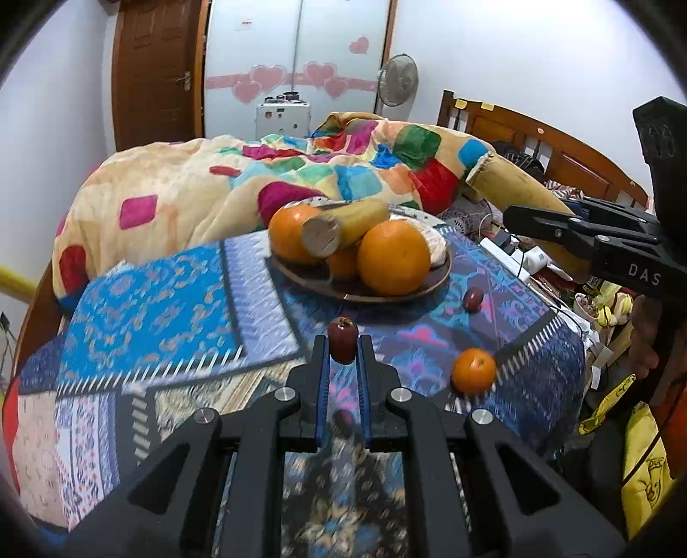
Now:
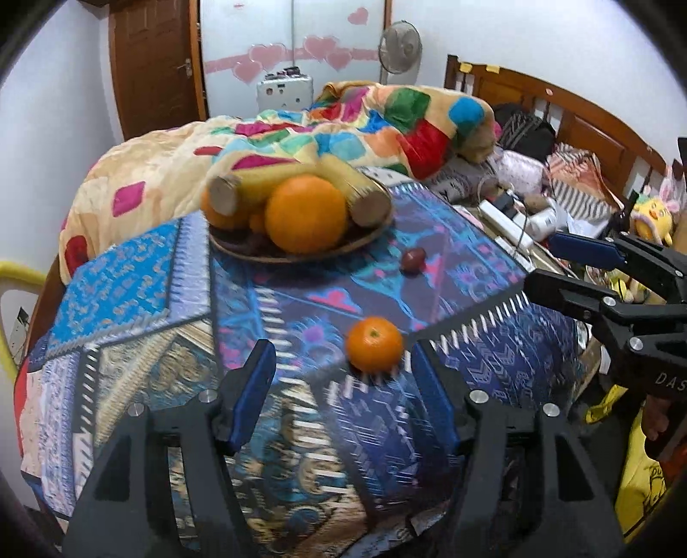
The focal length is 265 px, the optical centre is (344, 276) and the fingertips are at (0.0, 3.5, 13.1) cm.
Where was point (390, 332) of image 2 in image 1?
[489, 360]
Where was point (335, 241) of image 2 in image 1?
[423, 283]
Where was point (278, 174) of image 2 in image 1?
[366, 216]
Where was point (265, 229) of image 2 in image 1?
[356, 270]
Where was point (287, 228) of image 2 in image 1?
[387, 270]
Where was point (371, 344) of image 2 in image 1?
[477, 370]
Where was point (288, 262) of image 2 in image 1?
[385, 301]
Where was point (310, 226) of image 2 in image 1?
[409, 269]
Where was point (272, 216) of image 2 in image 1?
[370, 259]
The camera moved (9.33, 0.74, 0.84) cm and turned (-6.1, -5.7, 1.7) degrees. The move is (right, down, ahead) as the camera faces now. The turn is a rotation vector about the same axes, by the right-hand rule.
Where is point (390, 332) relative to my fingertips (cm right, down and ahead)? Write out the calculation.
In image 1: (489, 360)
Lens distortion: too large to triangulate
Depth by eye: about 14.3 cm
Right of the camera = (x - centre x) * depth / focal length = (390 - 344) * 14.3 / 265 = 2.5 cm
Down from the camera = (y - centre y) * depth / focal length = (332 - 276) * 14.3 / 265 = 3.0 cm
Offset = (right, down, depth) - fingertips = (2.5, 3.0, 14.3) - (0.0, 3.5, 13.1) = (2.5, -0.5, 1.2) cm
Would closing now pinch that exact spot? maybe
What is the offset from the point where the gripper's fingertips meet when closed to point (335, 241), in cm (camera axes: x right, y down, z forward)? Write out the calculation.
In image 1: (423, 283)
Lens distortion: small
With the camera's turn undone = (423, 283) rotated by (6.1, 5.7, -1.7) degrees = (453, 252)
Shift in x = 453 - 335 = 118 px
Pixels from centre = 453 - 344 = 109 px
Depth = (focal length * move right - pixels from centre * move ahead) / shift = (265 * 9.33 - 109 * 0.84) / 118 = (2472.45 - 91.56) / 118 = 2380.89 / 118 = 20.2 cm
Right of the camera = (x - centre x) * depth / focal length = (335 - 344) * 20.2 / 265 = -0.7 cm
Down from the camera = (y - centre y) * depth / focal length = (241 - 276) * 20.2 / 265 = -2.7 cm
Offset = (right, down, depth) - fingertips = (-0.7, -2.7, 20.2) - (0.0, 3.5, 13.1) = (-0.7, -6.2, 7.1) cm
Would closing now pinch that exact spot? no
